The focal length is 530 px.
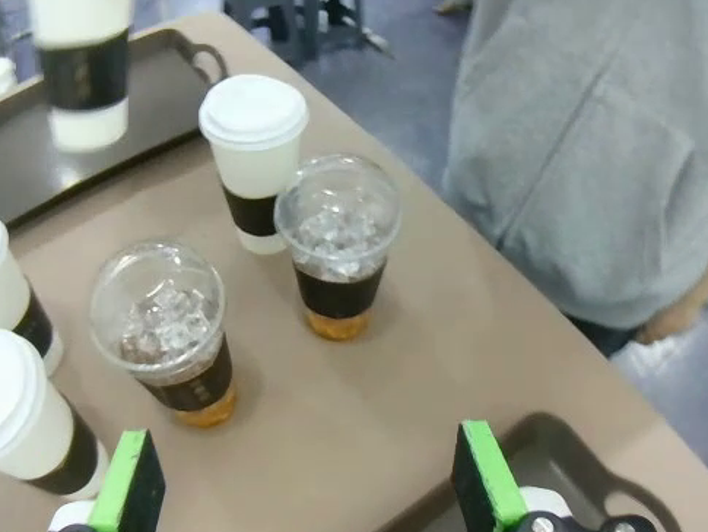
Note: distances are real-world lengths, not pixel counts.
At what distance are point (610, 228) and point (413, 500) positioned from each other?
326 mm

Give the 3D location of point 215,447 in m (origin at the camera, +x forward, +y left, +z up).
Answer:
(0.412, 0.116, -0.151)

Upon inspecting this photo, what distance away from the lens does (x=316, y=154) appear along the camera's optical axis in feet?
2.065

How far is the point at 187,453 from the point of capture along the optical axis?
1.335 ft

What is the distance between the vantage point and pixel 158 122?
25.88 inches

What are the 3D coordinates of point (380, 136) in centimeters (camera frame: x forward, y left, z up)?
(206.4, -10.4, 51.5)

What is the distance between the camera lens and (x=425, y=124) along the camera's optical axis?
2.129m

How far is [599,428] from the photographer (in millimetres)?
433

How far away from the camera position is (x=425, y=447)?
1.382 feet

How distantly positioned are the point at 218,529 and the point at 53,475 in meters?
0.135

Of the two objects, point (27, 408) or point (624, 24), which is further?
point (624, 24)

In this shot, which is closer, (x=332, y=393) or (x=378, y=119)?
(x=332, y=393)

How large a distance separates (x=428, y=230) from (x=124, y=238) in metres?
0.331

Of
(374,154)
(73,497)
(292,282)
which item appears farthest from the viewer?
(374,154)

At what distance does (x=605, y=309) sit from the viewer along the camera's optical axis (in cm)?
58.0

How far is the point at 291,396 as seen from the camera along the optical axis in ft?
1.457

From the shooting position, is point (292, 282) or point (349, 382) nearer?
point (349, 382)

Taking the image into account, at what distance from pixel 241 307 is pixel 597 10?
0.431m

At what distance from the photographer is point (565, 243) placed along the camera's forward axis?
21.35 inches

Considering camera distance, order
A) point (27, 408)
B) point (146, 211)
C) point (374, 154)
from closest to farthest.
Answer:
point (27, 408) → point (146, 211) → point (374, 154)

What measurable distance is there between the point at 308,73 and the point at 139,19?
1.145m

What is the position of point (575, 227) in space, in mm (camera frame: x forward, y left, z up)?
(521, -233, 41)

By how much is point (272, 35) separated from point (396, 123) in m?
0.804
